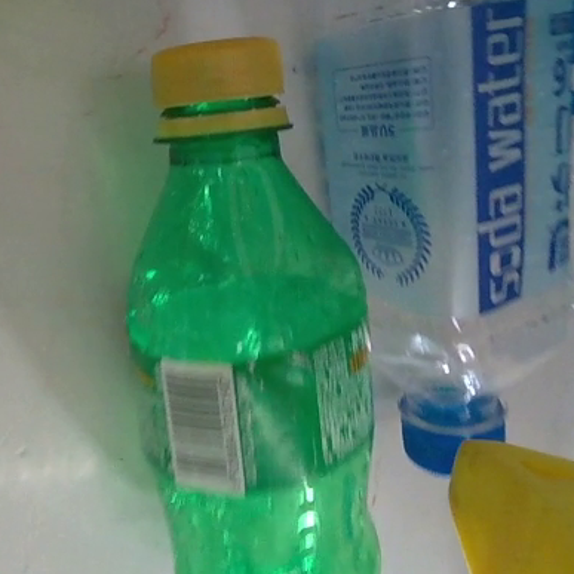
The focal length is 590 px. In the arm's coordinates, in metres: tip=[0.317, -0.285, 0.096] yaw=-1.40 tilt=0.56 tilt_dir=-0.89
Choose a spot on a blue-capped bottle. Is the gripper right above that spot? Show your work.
Blue-capped bottle: pixel (442, 30)
Where the gripper would land: (75, 339)
Error right in the picture ≈ 0.072 m
Error up in the picture ≈ 0.077 m
Picture right, in the arm's axes = (cos(yaw), sin(yaw)) = (cos(-1.40), sin(-1.40)) = (0.170, -0.985)
Picture up, in the arm's axes = (-sin(yaw), cos(yaw)) = (0.985, 0.170)
Move = error right × picture right + error up × picture up = 0.072 × (0.170, -0.985) + 0.077 × (0.985, 0.170) = (0.088, -0.058) m
New position = tip + move = (0.317, -0.285) + (0.088, -0.058) = (0.405, -0.343) m
Distance to move = √(0.088² + (-0.058)²) = 0.105 m
Lined up (within 0.02 m)? 0.105 ≥ 0.02, so no
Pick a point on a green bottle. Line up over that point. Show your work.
Green bottle: pixel (248, 312)
Where the gripper would land: (75, 339)
Error right in the picture ≈ 0.021 m
Error up in the picture ≈ 0.019 m
Picture right, in the arm's axes = (cos(yaw), sin(yaw)) = (cos(-1.40), sin(-1.40)) = (0.170, -0.985)
Picture up, in the arm's axes = (-sin(yaw), cos(yaw)) = (0.985, 0.170)
Move = error right × picture right + error up × picture up = 0.021 × (0.170, -0.985) + 0.019 × (0.985, 0.170) = (0.022, -0.017) m
New position = tip + move = (0.317, -0.285) + (0.022, -0.017) = (0.339, -0.302) m
Distance to move = √(0.022² + (-0.017)²) = 0.028 m
Lined up to begin with (within 0.02 m)? 0.028 ≥ 0.02, so no
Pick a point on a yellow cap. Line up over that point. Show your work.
Yellow cap: pixel (224, 70)
Where the gripper would land: (75, 339)
Error right in the picture ≈ 0.023 m
Error up in the picture ≈ 0.067 m
Picture right, in the arm's axes = (cos(yaw), sin(yaw)) = (cos(-1.40), sin(-1.40)) = (0.170, -0.985)
Picture up, in the arm's axes = (-sin(yaw), cos(yaw)) = (0.985, 0.170)
Move = error right × picture right + error up × picture up = 0.023 × (0.170, -0.985) + 0.067 × (0.985, 0.170) = (0.070, -0.011) m
New position = tip + move = (0.317, -0.285) + (0.070, -0.011) = (0.387, -0.296) m
Distance to move = √(0.070² + (-0.011)²) = 0.071 m
Lined up to begin with (within 0.02 m)? 0.071 ≥ 0.02, so no
